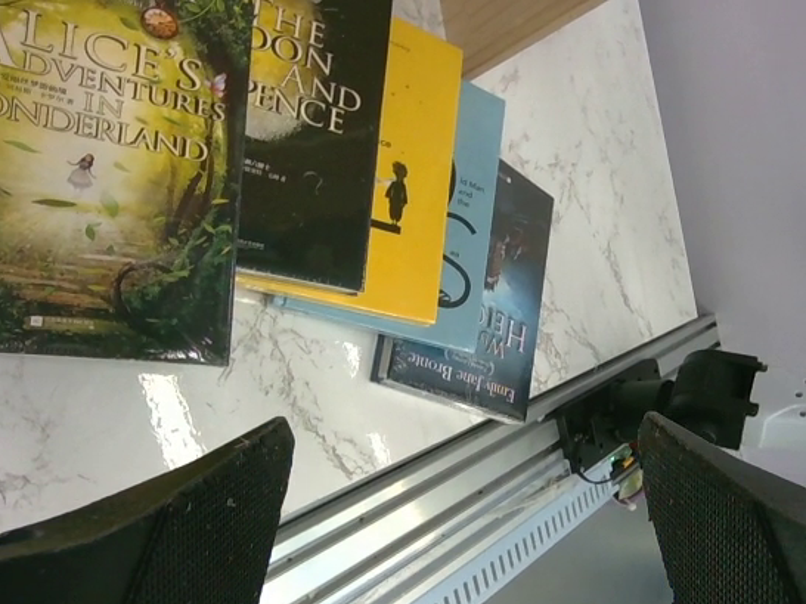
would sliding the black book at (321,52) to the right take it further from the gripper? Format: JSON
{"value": false}

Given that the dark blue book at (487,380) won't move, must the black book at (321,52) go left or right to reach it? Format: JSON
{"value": "right"}

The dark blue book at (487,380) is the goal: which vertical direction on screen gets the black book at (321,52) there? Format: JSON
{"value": "down"}

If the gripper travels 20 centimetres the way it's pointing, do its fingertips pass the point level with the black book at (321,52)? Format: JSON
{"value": false}

